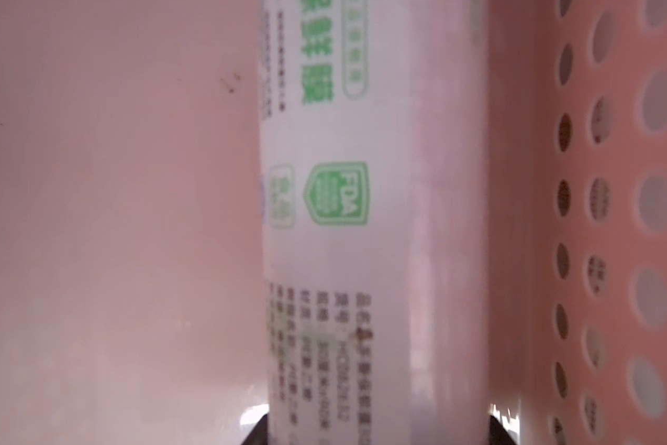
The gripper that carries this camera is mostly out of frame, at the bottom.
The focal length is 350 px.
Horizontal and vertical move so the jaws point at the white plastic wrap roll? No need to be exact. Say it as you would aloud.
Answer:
Zero centimetres left; nine centimetres up
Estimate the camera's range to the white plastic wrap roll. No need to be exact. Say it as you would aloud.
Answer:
Seven centimetres
